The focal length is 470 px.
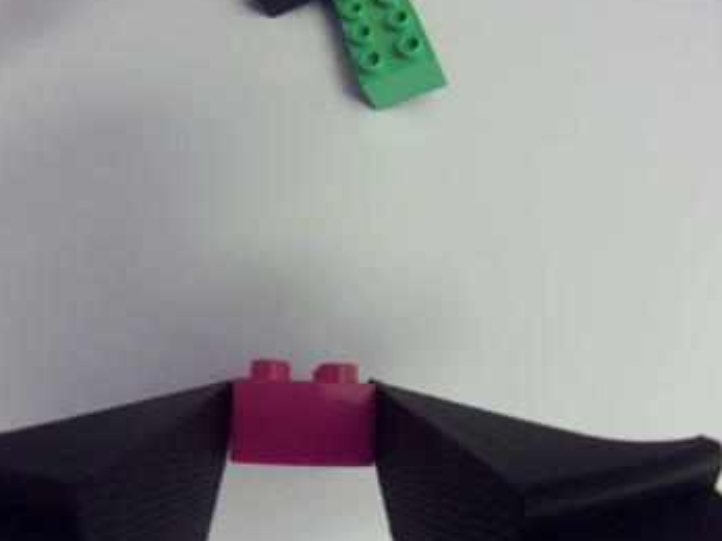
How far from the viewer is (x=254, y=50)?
191mm

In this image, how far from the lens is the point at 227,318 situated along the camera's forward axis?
150 millimetres

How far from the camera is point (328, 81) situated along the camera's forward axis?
190 mm

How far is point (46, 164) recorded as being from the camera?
0.157 meters

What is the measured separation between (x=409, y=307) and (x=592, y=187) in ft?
0.352

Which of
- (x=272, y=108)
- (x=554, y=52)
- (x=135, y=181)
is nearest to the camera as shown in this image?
(x=135, y=181)

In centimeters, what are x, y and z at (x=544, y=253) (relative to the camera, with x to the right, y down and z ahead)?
(7.3, -0.6, 17.8)

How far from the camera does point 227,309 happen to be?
151 millimetres

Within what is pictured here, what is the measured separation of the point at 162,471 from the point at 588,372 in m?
0.157

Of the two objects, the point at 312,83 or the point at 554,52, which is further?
the point at 554,52

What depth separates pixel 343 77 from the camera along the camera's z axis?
0.192m

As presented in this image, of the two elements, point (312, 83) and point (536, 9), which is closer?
point (312, 83)

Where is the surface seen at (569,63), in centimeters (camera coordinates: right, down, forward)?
(11.7, -11.2, 22.4)

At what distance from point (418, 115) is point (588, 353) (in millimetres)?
119

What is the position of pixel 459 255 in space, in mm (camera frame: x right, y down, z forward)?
(36, -5, 172)

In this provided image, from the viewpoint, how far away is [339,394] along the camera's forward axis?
99 mm

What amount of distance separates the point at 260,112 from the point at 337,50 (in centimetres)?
5.0

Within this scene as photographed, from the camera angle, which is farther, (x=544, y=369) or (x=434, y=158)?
(x=434, y=158)

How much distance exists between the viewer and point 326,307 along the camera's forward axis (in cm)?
15.7

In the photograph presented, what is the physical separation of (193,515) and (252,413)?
29 millimetres

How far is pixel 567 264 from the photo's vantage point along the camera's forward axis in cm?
17.9

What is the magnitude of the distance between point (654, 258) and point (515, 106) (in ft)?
0.313

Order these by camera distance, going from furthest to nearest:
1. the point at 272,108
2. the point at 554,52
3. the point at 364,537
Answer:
the point at 554,52 → the point at 272,108 → the point at 364,537
